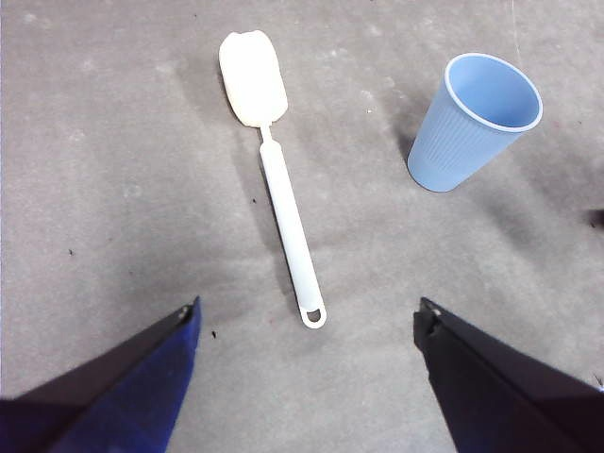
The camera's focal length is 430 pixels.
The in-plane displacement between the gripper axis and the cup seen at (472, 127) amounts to 4.8 inches right and 1.1 inches up.
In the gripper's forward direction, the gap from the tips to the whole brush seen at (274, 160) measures 9.9 inches.
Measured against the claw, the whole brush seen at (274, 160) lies left.
